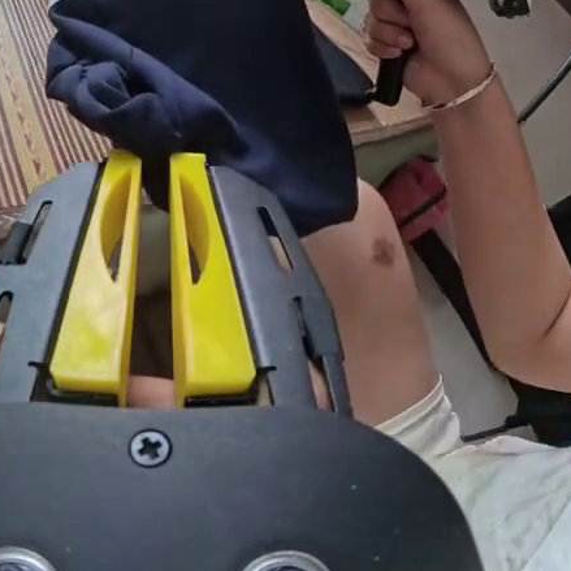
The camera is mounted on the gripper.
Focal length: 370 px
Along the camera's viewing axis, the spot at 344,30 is 118 cm out.
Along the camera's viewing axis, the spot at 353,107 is 85 cm out.
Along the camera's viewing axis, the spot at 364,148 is 82 cm out.
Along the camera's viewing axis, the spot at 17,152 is 32 cm out.
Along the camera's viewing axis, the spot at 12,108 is 32 cm out.
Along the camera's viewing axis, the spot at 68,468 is 5 cm out.
